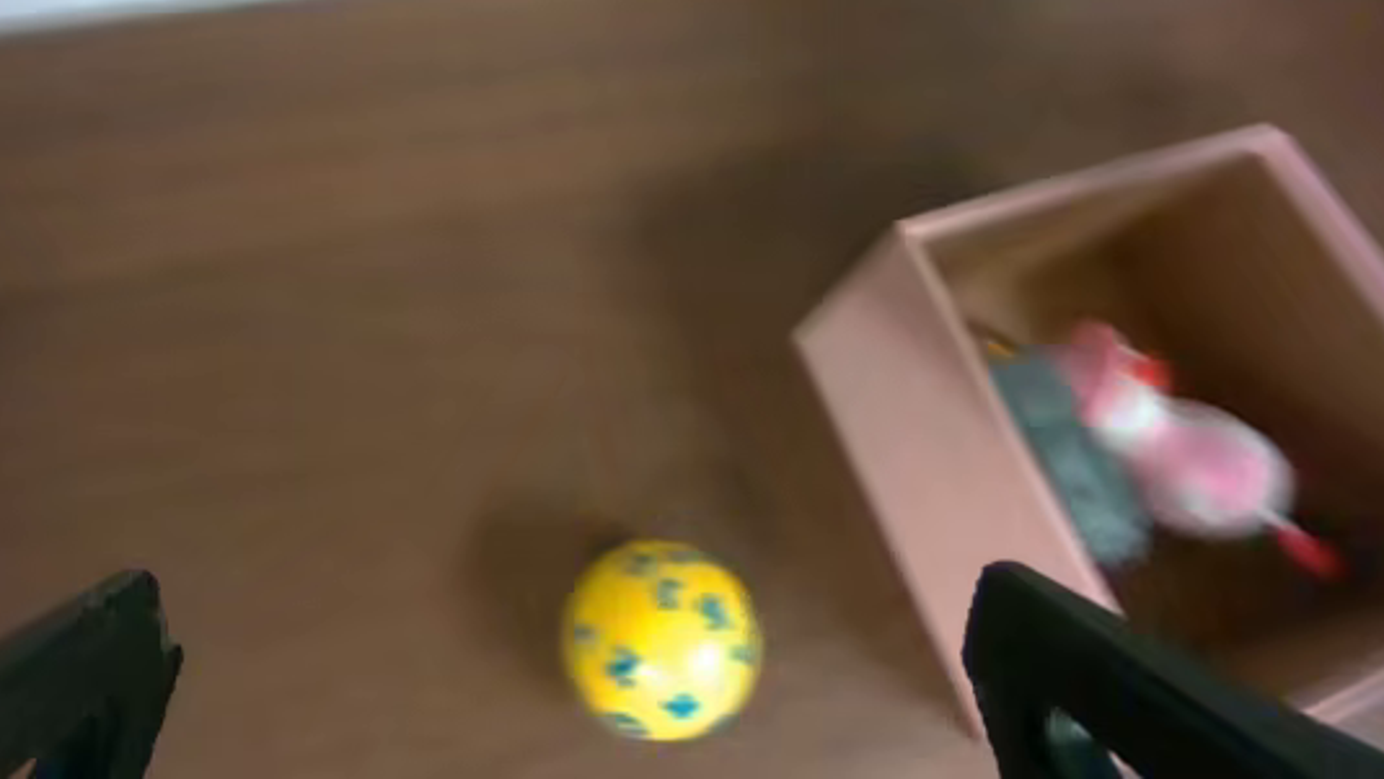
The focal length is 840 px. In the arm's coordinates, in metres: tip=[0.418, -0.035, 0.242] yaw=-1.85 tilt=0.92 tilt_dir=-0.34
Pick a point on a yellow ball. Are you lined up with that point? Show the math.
Yellow ball: at (658, 614)
Going straight down, the gripper lands at: (514, 694)
Error right in the picture: about 0.044 m
Error up in the picture: about 0.023 m
Picture right, in the arm's axes = (cos(yaw), sin(yaw)) = (cos(-1.85), sin(-1.85)) = (-0.276, -0.961)
Picture up, in the arm's axes = (-sin(yaw), cos(yaw)) = (0.961, -0.276)
Move = error right * picture right + error up * picture up = 0.044 * (-0.276, -0.961) + 0.023 * (0.961, -0.276) = (0.010, -0.049) m
New position = tip + move = (0.418, -0.035) + (0.010, -0.049) = (0.428, -0.084) m
Length of the move = sqrt(0.010^2 + (-0.049)^2) = 0.050 m
Lined up (within 0.02 m)? 0.050 >= 0.02, so no
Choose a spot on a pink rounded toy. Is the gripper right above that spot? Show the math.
Pink rounded toy: at (1209, 469)
Going straight down, the gripper lands at: (514, 694)
Error right in the picture: about 0.276 m
Error up in the picture: about 0.085 m
Picture right, in the arm's axes = (cos(yaw), sin(yaw)) = (cos(-1.85), sin(-1.85)) = (-0.276, -0.961)
Picture up, in the arm's axes = (-sin(yaw), cos(yaw)) = (0.961, -0.276)
Move = error right * picture right + error up * picture up = 0.276 * (-0.276, -0.961) + 0.085 * (0.961, -0.276) = (0.006, -0.289) m
New position = tip + move = (0.418, -0.035) + (0.006, -0.289) = (0.424, -0.324) m
Length of the move = sqrt(0.006^2 + (-0.289)^2) = 0.289 m
Lined up (within 0.02 m)? 0.289 >= 0.02, so no
